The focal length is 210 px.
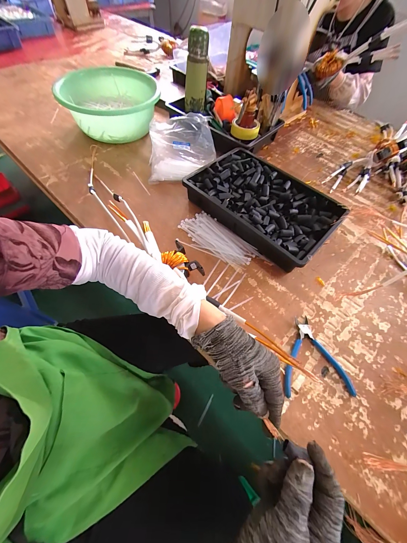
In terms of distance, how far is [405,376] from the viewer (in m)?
0.393

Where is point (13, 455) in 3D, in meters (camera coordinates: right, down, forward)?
(-0.219, 0.212, 0.247)

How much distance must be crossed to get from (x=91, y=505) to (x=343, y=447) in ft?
1.391

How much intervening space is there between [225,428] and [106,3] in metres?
2.901

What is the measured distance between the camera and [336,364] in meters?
0.403

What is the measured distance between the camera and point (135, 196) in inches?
23.37

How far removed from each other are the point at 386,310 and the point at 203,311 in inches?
17.80

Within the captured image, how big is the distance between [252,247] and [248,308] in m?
0.155

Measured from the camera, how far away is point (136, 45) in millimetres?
1112

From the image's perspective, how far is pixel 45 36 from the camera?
3.766 ft

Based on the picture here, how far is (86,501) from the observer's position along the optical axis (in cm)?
35.9

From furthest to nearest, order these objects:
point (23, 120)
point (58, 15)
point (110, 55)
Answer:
point (58, 15) → point (110, 55) → point (23, 120)

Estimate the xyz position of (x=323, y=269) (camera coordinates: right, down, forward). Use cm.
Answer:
(28.9, -0.6, 51.6)

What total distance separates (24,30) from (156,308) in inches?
73.64

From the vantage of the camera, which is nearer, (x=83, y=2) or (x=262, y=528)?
(x=262, y=528)

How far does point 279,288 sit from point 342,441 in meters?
0.274

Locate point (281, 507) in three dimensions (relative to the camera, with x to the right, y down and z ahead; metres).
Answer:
(0.074, 0.226, 0.205)

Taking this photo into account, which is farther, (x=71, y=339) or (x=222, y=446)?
(x=222, y=446)

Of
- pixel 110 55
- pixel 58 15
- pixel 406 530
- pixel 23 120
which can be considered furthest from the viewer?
pixel 58 15

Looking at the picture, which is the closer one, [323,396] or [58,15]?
[323,396]

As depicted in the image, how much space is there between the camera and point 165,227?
0.548 meters

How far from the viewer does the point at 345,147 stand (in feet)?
2.662

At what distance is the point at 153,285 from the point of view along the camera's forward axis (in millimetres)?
281
